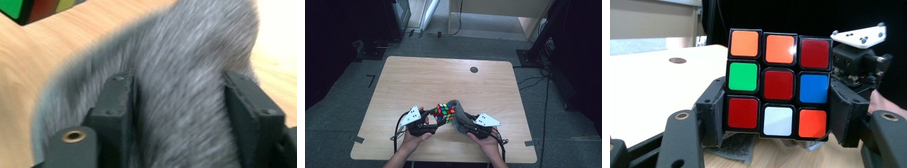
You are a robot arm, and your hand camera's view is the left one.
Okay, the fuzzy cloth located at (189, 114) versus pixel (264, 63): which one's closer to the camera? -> Of the fuzzy cloth located at (189, 114) and pixel (264, 63), the one in front from the camera's view is the fuzzy cloth located at (189, 114).
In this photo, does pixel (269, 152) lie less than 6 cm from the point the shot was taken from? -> No.
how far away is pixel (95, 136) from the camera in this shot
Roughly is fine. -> The camera is separated from pixel (95, 136) by 7 cm.
